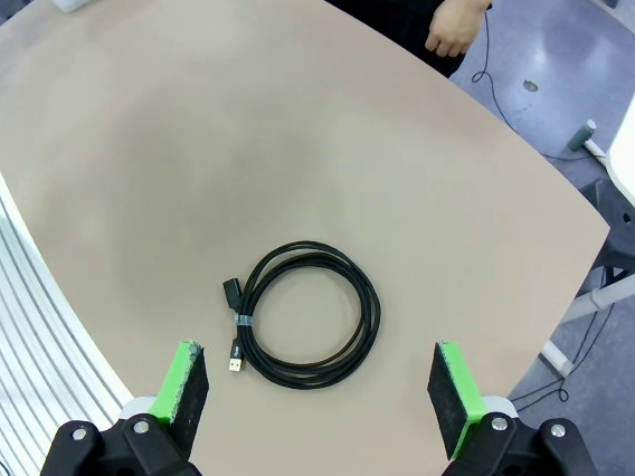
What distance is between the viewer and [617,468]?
3.455ft

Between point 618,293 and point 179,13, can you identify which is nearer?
point 179,13

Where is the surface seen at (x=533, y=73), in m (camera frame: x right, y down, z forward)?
(1.088, -0.836, 1.732)

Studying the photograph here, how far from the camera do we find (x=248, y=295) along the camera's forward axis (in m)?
0.421

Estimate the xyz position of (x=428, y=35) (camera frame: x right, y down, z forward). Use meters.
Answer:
(0.226, -0.411, 0.734)

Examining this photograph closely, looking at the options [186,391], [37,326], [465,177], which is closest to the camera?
[186,391]

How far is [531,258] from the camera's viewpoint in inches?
18.19

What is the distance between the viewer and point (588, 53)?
1.832 m

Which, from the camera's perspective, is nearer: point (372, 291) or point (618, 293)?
point (372, 291)

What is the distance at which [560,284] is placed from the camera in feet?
1.476

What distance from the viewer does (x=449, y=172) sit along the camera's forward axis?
50.2cm

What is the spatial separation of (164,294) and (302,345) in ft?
0.547

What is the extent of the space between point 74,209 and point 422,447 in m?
0.518

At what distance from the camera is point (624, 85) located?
5.763ft

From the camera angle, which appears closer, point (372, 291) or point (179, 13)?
point (372, 291)

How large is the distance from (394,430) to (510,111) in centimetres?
166.1

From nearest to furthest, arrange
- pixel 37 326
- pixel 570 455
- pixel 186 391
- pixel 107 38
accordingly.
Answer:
pixel 570 455 → pixel 186 391 → pixel 37 326 → pixel 107 38

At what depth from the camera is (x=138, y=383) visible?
1.312 feet

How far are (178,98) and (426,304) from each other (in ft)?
1.427

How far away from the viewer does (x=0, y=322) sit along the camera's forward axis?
55.9cm

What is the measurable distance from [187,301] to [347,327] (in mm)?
180

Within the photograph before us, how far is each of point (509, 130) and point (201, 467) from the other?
58.8 cm

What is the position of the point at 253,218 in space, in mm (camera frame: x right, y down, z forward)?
(-75, -23, 473)
